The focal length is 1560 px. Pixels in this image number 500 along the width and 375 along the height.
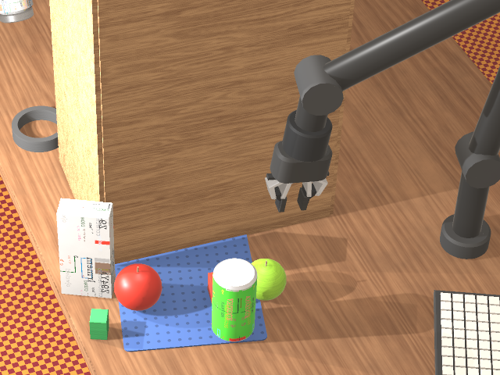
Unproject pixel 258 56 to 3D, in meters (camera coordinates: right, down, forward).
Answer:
(0.013, -0.194, 2.313)

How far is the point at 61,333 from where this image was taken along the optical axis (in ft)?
11.430

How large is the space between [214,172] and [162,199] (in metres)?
0.092

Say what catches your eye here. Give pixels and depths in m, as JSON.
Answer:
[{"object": "can", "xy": [233, 299], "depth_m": 2.318}, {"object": "box", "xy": [86, 248], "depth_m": 2.376}]

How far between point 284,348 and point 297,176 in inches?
10.41

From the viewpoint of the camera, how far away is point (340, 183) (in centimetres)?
266.2

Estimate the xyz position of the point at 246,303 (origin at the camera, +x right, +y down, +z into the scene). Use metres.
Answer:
(-0.005, 0.173, 2.332)

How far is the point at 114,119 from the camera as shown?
7.534ft

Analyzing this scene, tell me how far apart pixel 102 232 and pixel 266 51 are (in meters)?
0.366

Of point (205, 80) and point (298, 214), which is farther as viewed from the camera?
point (298, 214)

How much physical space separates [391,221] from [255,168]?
0.277 meters

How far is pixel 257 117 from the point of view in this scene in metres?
2.394

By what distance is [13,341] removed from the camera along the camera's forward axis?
346.2cm

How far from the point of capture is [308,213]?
2.580 m

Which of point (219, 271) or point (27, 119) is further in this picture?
point (27, 119)

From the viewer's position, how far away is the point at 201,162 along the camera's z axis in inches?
95.13

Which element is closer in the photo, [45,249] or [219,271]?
[219,271]

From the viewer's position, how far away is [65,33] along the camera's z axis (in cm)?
238.3
